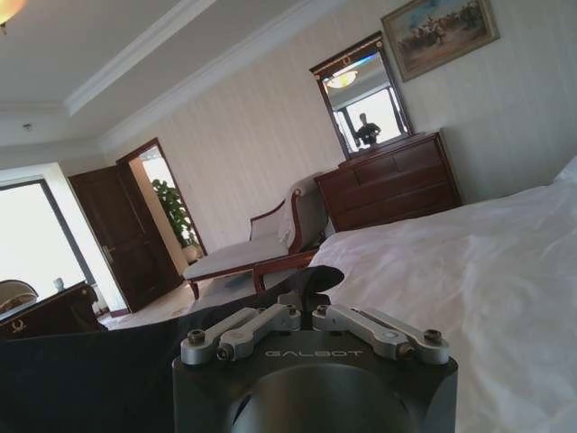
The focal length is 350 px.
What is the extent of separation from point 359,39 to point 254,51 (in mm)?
1126

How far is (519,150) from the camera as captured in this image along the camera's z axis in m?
3.01

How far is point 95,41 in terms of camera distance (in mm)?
2917

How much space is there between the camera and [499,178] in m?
3.14

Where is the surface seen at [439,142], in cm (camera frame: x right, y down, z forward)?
(125.4, -62.2, 283.9)

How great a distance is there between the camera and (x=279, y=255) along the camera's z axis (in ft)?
11.38

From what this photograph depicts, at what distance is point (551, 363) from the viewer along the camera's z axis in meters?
0.56

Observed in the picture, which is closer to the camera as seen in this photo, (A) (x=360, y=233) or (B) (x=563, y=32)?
(A) (x=360, y=233)

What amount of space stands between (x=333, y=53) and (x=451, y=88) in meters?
1.16

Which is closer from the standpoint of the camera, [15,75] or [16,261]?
[15,75]

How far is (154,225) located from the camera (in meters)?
5.36

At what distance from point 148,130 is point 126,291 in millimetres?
2209

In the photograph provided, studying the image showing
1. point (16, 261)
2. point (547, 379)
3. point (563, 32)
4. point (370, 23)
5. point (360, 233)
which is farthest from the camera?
point (16, 261)

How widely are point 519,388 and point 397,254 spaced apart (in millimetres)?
705

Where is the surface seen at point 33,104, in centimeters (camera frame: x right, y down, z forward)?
(-258.1, -119.3, 359.9)

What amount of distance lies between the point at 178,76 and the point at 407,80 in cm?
248.1

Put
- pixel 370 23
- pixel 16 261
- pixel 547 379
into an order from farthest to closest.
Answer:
pixel 16 261 > pixel 370 23 > pixel 547 379

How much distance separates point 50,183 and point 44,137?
74.7 cm

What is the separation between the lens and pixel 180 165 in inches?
185.23

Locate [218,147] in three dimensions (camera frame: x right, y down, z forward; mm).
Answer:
(-811, -893, 4357)

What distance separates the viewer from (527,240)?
3.100ft

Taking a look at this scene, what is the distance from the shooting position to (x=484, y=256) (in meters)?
0.96

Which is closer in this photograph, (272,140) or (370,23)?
(370,23)
